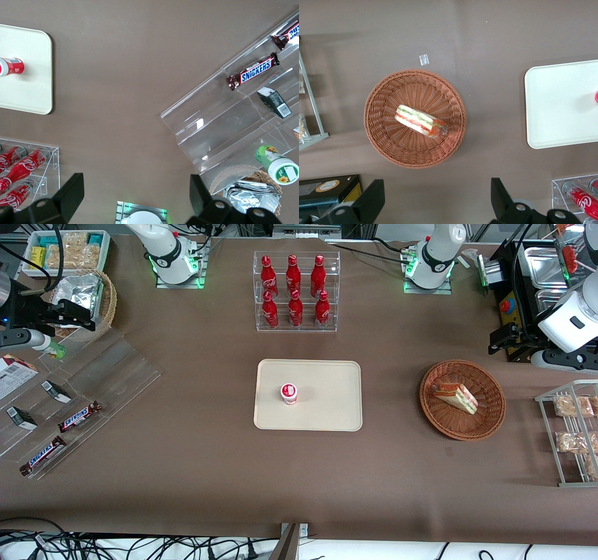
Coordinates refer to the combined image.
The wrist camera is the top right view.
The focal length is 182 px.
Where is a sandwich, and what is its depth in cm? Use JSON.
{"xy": [419, 122], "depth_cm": 47.6}
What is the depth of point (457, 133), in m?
0.540
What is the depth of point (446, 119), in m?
0.566
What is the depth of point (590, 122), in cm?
58.8
